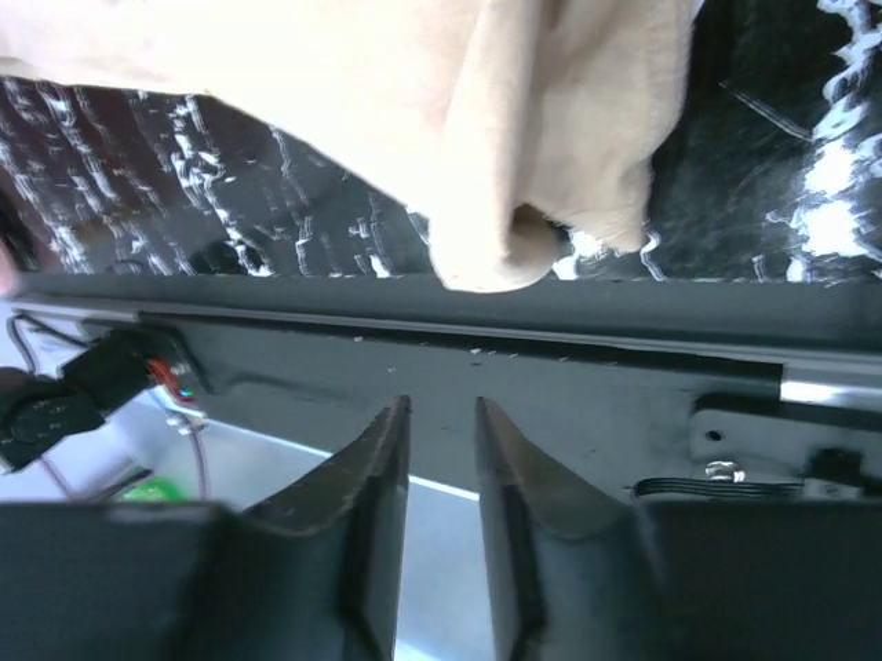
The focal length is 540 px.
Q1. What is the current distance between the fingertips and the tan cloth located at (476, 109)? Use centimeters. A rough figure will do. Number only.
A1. 8

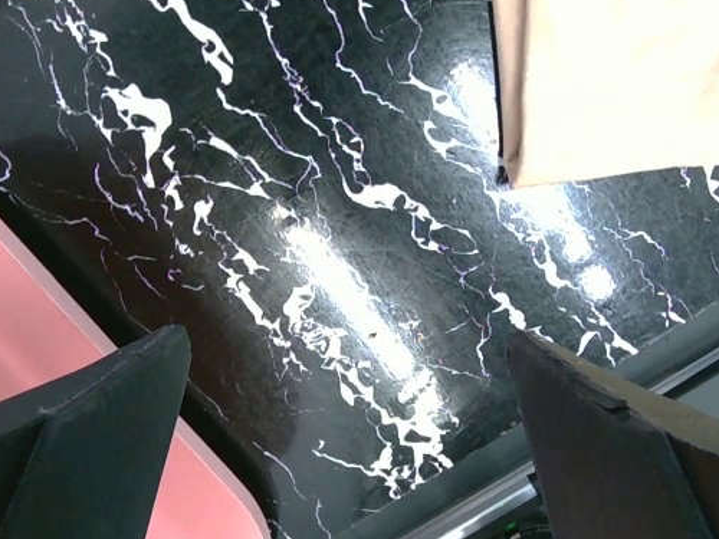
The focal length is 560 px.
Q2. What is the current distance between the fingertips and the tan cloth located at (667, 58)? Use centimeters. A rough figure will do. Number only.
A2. 26

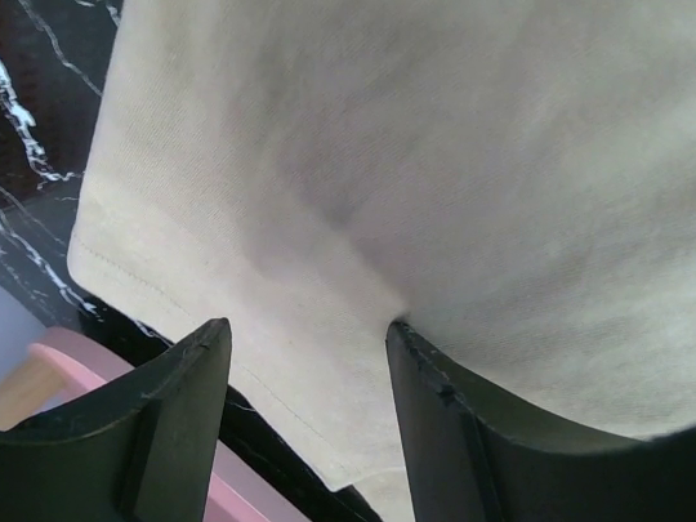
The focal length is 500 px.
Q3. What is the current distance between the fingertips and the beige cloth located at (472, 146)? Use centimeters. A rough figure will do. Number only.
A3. 7

